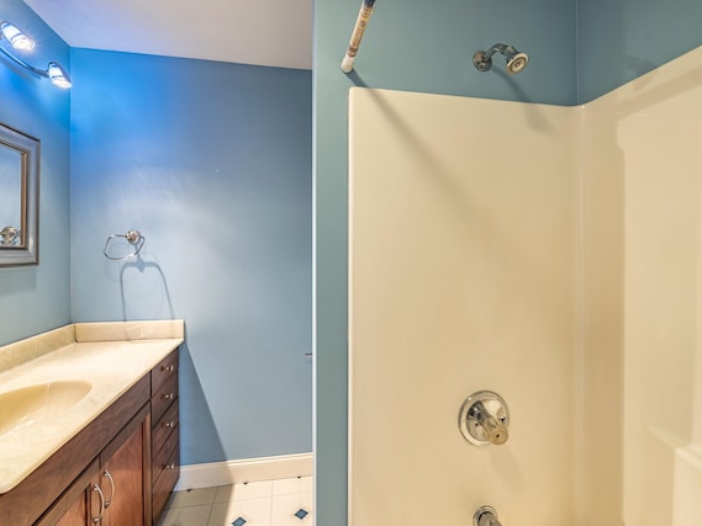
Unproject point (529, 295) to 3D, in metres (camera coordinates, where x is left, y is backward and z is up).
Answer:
(-0.56, -0.94, -0.10)

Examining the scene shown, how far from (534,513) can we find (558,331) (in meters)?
0.57

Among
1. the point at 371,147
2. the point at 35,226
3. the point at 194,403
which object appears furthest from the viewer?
the point at 194,403

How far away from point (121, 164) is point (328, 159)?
157 centimetres

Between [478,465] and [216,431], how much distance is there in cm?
162

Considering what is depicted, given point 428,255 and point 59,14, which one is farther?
point 59,14

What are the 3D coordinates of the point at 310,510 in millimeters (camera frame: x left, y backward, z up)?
(222, -1725, -1380)

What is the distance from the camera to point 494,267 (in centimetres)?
92

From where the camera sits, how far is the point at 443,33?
3.09 ft

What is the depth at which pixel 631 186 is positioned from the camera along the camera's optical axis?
0.86 meters

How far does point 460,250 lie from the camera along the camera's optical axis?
903mm

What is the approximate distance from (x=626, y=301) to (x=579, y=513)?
0.69 metres

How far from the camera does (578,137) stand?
969mm

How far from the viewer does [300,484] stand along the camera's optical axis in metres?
1.92

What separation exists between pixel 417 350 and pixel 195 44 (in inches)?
78.3

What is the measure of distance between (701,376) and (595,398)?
0.28 meters

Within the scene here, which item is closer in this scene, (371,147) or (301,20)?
(371,147)

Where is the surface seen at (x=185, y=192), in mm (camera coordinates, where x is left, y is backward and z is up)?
(975, -1859, 417)

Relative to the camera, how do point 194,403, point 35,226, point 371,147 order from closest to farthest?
point 371,147, point 35,226, point 194,403

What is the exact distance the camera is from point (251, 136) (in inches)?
75.5

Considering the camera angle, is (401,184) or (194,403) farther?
(194,403)

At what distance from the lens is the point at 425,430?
0.88 metres

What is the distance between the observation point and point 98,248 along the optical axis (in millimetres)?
1799
